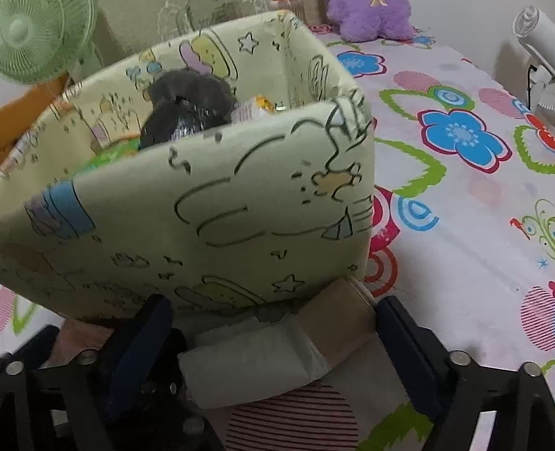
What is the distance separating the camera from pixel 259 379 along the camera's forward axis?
0.104 meters

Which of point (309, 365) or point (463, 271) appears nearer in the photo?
point (309, 365)

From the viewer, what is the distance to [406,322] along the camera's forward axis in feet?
0.279

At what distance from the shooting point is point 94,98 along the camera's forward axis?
0.570 feet

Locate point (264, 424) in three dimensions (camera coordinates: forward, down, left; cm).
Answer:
(10.2, 8.7, 0.5)

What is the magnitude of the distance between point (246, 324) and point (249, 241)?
6.3 cm

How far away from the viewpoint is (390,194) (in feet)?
0.533

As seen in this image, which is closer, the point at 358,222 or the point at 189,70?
the point at 358,222

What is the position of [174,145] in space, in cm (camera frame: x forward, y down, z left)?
(6.2, -1.9, 2.4)

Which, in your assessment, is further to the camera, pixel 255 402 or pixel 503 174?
pixel 503 174

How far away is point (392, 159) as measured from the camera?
18.1 cm

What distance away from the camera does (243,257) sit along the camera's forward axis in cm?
9.5

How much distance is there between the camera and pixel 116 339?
73 millimetres

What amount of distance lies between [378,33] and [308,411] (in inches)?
18.05

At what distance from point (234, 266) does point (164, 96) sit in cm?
12.6

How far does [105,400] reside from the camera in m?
0.052

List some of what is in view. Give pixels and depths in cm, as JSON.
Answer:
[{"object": "nearly spent white paper roll", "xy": [276, 356], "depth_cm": 10.6}]

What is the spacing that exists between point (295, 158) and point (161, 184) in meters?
0.033
